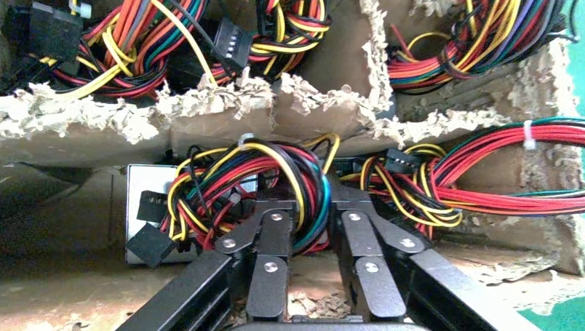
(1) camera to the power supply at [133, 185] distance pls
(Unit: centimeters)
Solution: It's roughly 18.3 centimeters from the lens.
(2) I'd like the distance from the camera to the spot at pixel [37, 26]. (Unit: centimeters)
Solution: The camera is 15.2 centimeters from the spot at pixel [37, 26].
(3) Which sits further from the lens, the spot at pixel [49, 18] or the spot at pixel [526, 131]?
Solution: The spot at pixel [526, 131] sits farther back.
